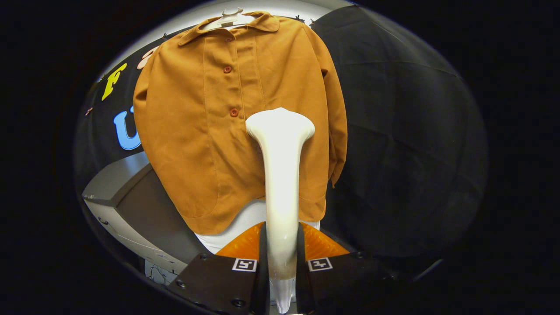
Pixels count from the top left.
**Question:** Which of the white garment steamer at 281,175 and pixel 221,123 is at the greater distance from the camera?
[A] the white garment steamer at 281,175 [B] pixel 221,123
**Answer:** [B]

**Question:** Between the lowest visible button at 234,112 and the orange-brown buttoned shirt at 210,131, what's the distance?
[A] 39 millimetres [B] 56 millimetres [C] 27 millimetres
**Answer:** [B]

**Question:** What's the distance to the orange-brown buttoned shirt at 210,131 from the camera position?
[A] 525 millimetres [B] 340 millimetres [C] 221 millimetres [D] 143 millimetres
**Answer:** [C]

